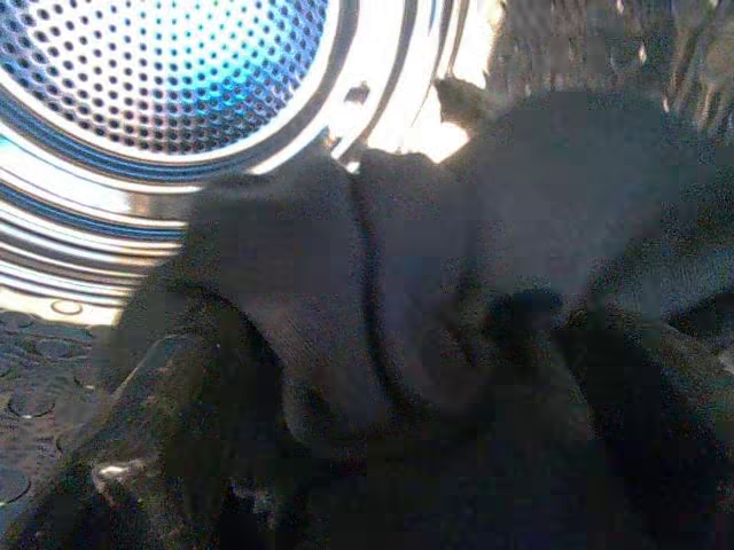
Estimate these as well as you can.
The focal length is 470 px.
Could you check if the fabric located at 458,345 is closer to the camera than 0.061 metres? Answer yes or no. no
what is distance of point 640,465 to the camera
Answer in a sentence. From where the picture was taken, point 640,465 is about 0.075 metres away.
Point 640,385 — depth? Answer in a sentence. From the lens, point 640,385 is about 0.075 metres away.
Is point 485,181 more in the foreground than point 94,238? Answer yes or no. yes
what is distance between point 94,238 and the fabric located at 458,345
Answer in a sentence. The 3D distance between point 94,238 and the fabric located at 458,345 comes to 0.444 metres.
